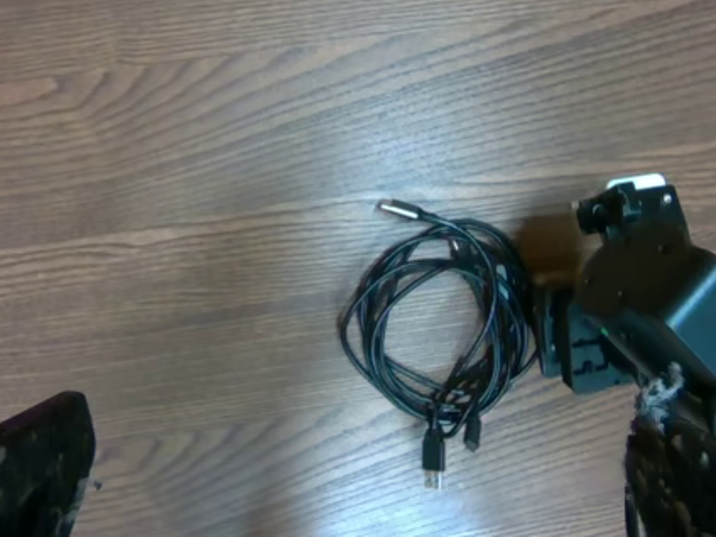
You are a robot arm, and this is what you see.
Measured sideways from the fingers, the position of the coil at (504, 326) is 0.107 meters right.
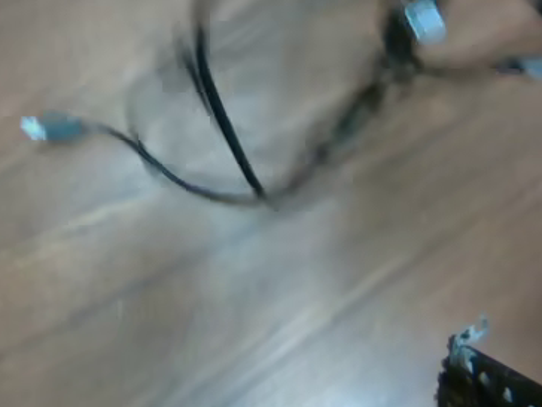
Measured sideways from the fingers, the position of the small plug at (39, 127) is 0.154 meters left.
